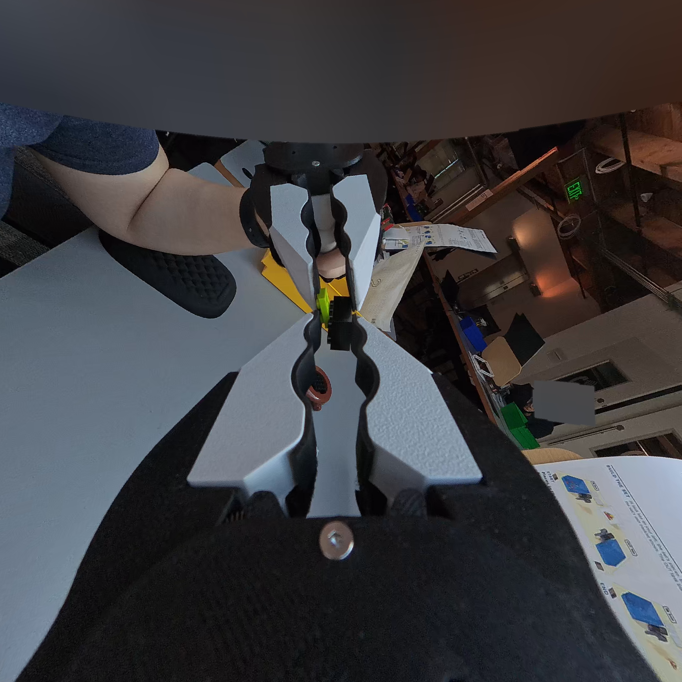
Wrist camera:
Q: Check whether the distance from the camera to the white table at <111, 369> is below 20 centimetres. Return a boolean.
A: false
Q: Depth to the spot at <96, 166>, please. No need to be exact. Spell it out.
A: twenty-seven centimetres
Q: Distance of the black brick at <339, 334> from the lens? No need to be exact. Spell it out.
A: fourteen centimetres
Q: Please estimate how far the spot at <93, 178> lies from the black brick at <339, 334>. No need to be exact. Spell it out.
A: thirty-three centimetres
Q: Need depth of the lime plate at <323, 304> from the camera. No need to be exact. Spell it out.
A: fourteen centimetres
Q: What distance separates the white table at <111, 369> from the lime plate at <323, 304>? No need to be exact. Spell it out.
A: thirty centimetres
